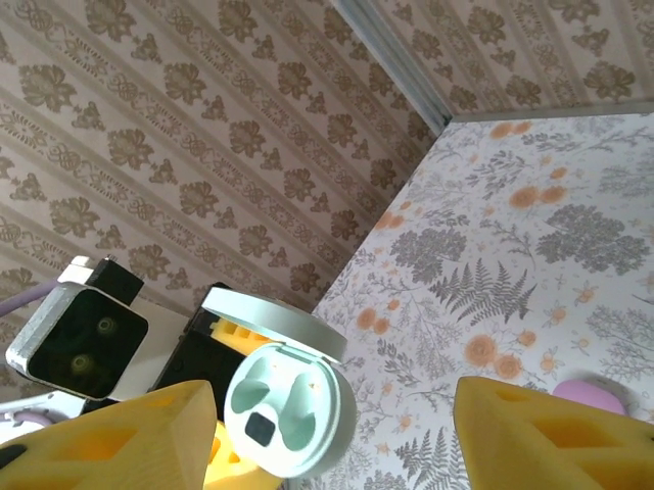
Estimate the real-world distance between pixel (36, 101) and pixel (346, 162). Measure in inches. 21.0
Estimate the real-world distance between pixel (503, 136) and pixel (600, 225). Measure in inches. 10.8
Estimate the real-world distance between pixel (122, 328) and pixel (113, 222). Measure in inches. 21.5
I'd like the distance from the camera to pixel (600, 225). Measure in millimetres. 472
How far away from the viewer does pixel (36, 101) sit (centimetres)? 58.2
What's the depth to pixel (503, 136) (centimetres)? 68.9
